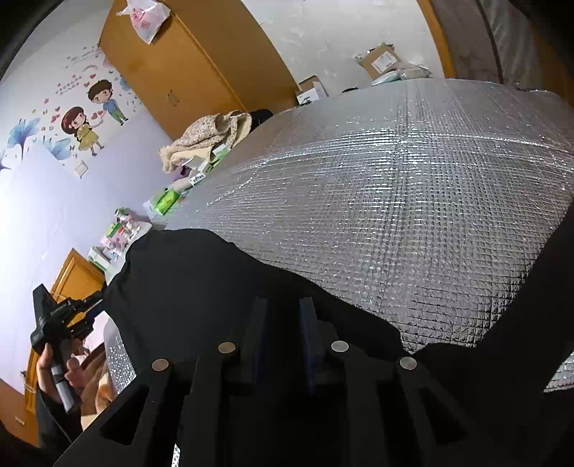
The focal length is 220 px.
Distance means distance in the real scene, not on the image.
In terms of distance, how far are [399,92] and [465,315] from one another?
0.42 metres

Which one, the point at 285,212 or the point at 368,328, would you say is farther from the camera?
the point at 285,212

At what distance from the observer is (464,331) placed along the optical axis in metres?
0.08

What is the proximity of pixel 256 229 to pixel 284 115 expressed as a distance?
426 mm

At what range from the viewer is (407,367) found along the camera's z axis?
0.199ft

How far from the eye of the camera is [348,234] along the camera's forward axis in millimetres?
168

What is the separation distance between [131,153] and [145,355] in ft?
5.14

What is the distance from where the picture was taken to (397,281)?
125 mm

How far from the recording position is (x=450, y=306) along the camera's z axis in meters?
0.10

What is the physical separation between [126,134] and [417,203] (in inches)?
68.28

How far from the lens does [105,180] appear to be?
106.6 centimetres

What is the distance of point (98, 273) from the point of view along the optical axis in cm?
96.9

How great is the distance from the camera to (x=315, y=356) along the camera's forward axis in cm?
7.2

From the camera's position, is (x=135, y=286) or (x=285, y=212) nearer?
(x=285, y=212)

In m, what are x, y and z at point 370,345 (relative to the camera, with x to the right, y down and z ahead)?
(0.047, 0.055, 0.108)

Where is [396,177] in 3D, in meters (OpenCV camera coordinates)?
(0.101, -0.063, 0.178)

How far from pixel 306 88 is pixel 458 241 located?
1.44 metres

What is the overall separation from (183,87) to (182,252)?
1.18 meters

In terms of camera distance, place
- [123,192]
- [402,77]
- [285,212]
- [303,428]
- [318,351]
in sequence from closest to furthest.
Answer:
[318,351] < [303,428] < [285,212] < [402,77] < [123,192]

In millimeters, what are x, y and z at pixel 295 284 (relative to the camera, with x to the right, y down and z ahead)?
(7, 27, 158)

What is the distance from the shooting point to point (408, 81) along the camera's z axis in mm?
332

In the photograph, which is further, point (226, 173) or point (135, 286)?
point (226, 173)

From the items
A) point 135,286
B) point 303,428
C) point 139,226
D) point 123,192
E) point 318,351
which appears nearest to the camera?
point 318,351
